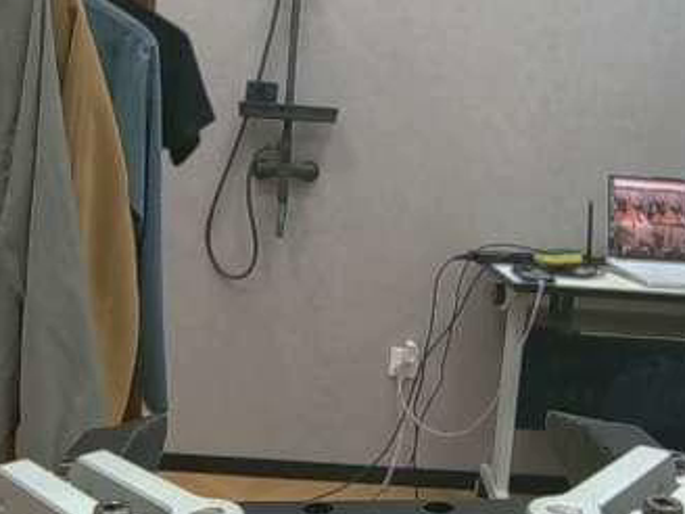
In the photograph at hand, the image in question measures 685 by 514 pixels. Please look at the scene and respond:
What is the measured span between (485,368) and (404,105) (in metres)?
0.83

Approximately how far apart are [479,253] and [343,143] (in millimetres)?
526

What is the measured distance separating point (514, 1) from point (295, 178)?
0.82 metres

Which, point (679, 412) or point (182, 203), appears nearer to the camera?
point (679, 412)

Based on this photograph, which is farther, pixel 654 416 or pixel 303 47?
pixel 303 47

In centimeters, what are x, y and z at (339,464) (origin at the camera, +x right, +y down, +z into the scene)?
(-1.1, 64.3, 256.4)

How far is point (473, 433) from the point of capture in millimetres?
2549

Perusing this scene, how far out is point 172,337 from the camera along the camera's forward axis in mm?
2489

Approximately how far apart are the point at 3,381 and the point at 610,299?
149.6cm

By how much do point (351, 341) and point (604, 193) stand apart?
879 mm

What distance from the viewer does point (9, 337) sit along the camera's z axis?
3.222 ft

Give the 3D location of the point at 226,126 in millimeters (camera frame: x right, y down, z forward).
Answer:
(-341, -384, 2404)

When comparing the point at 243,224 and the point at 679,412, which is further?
the point at 243,224

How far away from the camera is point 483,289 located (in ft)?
8.14

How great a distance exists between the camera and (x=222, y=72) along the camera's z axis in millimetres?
2377

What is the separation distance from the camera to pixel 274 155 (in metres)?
2.38

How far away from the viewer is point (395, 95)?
7.923 feet

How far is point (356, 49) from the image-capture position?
2391 millimetres

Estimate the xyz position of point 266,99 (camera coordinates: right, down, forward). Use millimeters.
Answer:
(-214, -441, 2290)

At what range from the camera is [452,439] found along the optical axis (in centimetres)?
255.1

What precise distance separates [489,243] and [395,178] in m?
0.34
